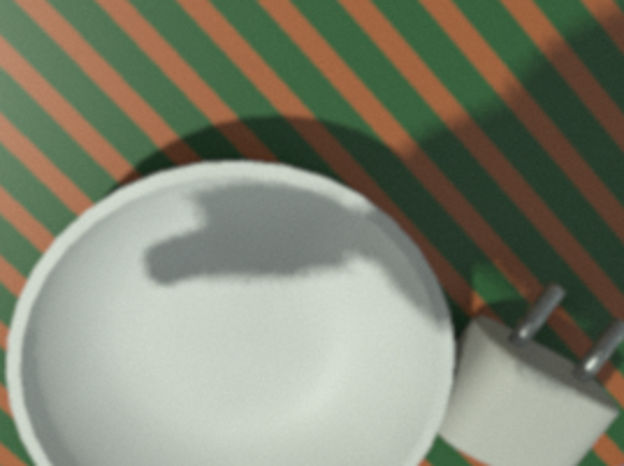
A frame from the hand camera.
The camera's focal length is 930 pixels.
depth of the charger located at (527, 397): 0.223 m
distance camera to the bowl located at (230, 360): 0.233 m
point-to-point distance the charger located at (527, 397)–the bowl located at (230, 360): 0.069 m
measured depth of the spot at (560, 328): 0.248 m
